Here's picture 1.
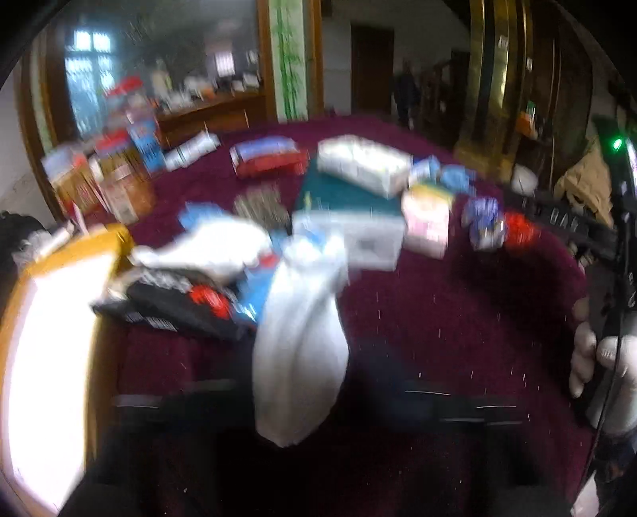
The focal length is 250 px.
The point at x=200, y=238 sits 0.155 m from the camera.
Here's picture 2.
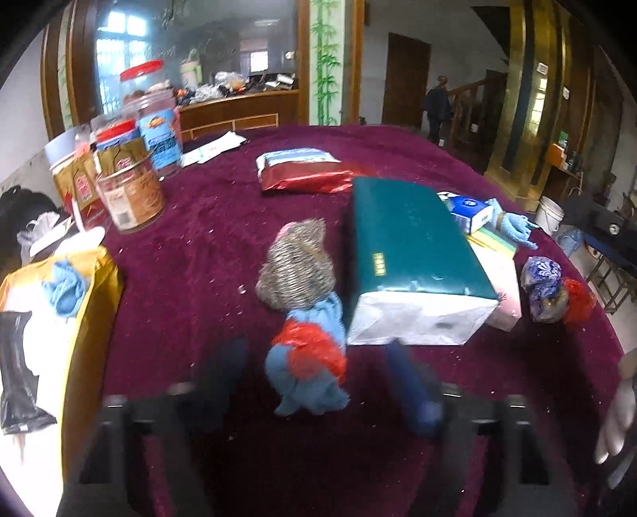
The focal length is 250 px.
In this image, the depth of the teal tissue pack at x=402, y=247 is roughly 0.138 m.
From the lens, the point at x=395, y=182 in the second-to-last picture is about 0.177 m away.
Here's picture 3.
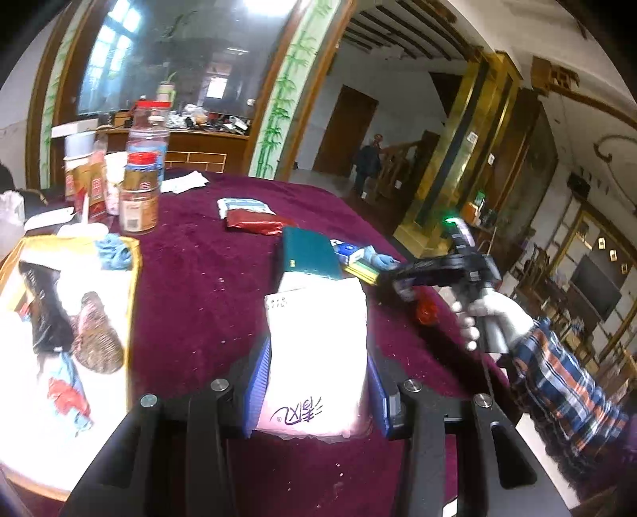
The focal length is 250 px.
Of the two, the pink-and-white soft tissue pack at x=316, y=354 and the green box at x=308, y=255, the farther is the green box.
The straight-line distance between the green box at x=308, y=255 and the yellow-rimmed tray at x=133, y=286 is 0.241 m.
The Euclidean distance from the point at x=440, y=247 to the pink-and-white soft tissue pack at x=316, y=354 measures 2.528 m.
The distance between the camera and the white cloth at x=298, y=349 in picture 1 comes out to 0.088 m.
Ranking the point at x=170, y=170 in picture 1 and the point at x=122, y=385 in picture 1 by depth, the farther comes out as the point at x=170, y=170 in picture 1.
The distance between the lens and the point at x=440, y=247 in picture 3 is 2.263 m.
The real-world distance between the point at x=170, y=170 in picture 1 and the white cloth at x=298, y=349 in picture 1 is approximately 0.501 m.
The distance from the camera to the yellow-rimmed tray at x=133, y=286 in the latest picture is 0.210 m.
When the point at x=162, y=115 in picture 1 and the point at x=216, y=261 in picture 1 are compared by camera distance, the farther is the point at x=162, y=115 in picture 1.
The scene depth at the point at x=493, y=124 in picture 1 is 1.287 m.
